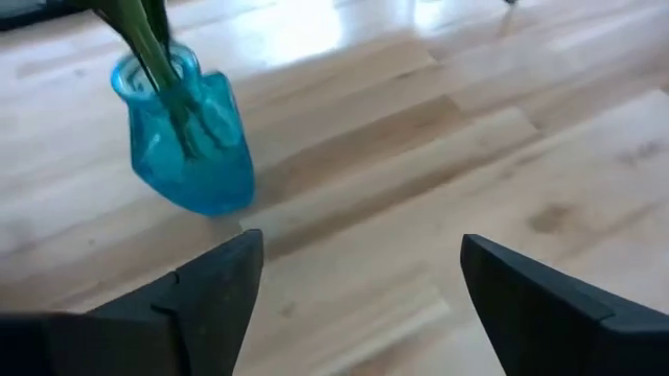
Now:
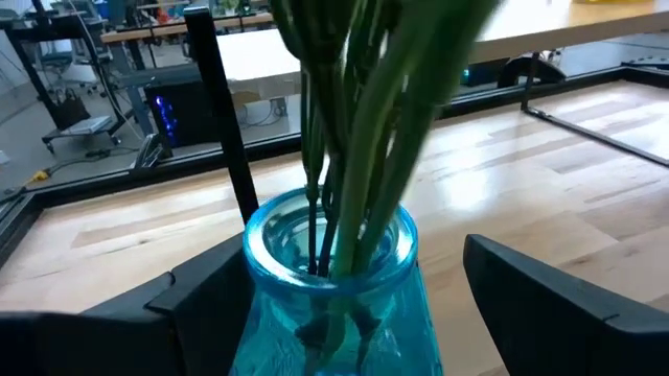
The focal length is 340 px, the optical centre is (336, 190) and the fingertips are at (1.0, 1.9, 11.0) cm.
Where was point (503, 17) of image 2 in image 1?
out of view
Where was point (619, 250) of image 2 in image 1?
[433, 66]
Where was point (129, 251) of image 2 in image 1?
[71, 81]
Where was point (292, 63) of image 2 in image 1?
out of view
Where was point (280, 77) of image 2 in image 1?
out of view
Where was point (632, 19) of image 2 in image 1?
out of view
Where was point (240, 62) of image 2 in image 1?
out of view
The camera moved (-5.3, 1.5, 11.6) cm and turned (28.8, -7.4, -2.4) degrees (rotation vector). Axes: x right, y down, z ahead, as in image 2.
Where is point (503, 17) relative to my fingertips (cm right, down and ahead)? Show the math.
Same point in image 1: out of view, so can't triangulate
Estimated depth ≈ 25.6 cm
Right of the camera ≈ 12.7 cm
Down from the camera ≈ -13.3 cm
From the fingertips = (right, down, depth) - fingertips = (12.7, -13.3, 25.6) - (1.0, 1.9, 11.0) = (11.7, -15.2, 14.6) cm
If I closed now, would that point be between the fingertips? no
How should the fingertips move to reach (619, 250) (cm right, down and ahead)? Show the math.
Same point in image 1: (433, 66)
Lens distortion: small
Without the rotation = (433, 66) rotated by (-28.8, 7.4, 2.4) degrees = (479, 246)
Parallax in x = 479 - 619 = -140 px
Pixels from centre = 479 - 336 = 143 px
Depth = (focal length * move right - pixels from centre * move ahead) / parallax = (340 * (-5.3) - 143 * 11.6) / (-140) = (-1802 - 1658.8) / (-140) = -3460.8 / (-140) = 24.7 cm
Right of the camera ≈ 20.9 cm
Down from the camera ≈ 4.4 cm
From the fingertips = (right, down, depth) - fingertips = (20.9, 4.4, 24.7) - (1.0, 1.9, 11.0) = (19.9, 2.5, 13.7) cm
If I closed now, would that point be between the fingertips? no
